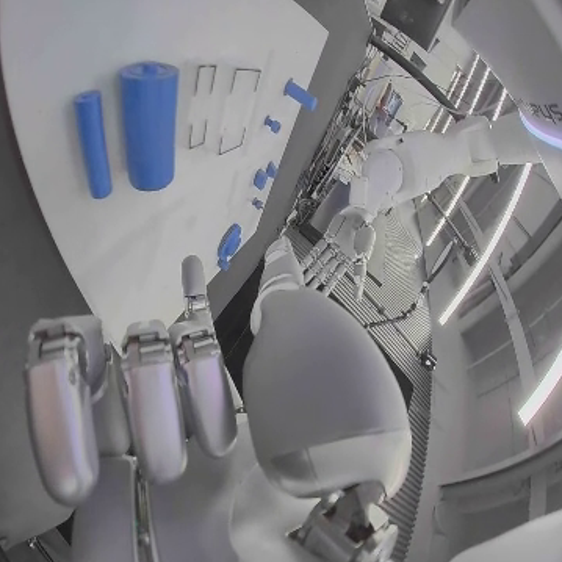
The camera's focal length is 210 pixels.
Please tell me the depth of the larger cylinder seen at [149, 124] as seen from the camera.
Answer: 3.4 inches
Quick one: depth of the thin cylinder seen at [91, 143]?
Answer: 2.8 inches
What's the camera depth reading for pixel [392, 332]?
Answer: 67.8 inches
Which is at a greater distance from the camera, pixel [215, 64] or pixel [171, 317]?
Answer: Pixel [171, 317]
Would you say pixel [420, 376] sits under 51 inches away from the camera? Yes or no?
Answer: No
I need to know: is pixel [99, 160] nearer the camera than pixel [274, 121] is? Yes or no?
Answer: Yes
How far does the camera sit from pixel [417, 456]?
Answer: 53.7 inches
